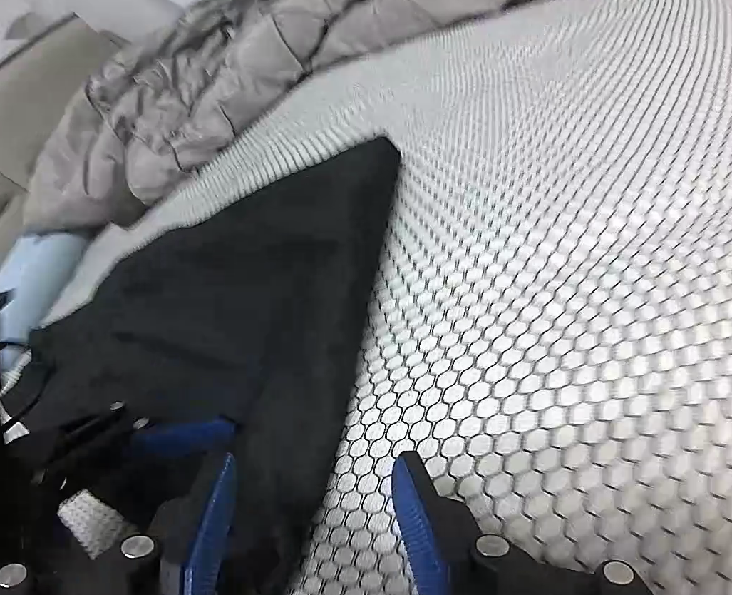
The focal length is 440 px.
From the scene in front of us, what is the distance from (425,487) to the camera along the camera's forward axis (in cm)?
9.8

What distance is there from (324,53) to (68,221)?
0.69 meters

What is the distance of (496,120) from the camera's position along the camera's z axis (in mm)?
279

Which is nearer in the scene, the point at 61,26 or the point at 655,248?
the point at 655,248

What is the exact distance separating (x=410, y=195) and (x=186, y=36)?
845 mm

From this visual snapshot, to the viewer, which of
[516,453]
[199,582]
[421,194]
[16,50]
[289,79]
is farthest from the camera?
[16,50]

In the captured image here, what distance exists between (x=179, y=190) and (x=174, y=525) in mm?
699

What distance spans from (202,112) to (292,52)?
0.18 m

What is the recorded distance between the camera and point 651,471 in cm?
10.6

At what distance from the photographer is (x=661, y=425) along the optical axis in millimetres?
113

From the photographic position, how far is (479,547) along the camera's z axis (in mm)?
73

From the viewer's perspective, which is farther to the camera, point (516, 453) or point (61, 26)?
point (61, 26)

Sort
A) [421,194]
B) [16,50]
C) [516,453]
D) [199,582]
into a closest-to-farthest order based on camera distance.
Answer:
[199,582] → [516,453] → [421,194] → [16,50]

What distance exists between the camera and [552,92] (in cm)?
27.0

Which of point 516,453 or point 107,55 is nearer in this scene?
point 516,453

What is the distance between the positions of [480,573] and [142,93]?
3.375 feet

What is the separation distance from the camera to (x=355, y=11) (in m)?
0.56

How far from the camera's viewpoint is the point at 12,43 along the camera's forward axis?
1.33 m

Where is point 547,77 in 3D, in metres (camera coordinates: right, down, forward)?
(0.143, -0.172, 0.288)

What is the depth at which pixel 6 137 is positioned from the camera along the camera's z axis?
118.9 cm

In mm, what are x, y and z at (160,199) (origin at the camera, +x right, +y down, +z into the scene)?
(-358, -185, 708)

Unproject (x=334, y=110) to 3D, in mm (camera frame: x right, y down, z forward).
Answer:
(-31, -218, 475)

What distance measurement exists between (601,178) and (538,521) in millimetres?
166
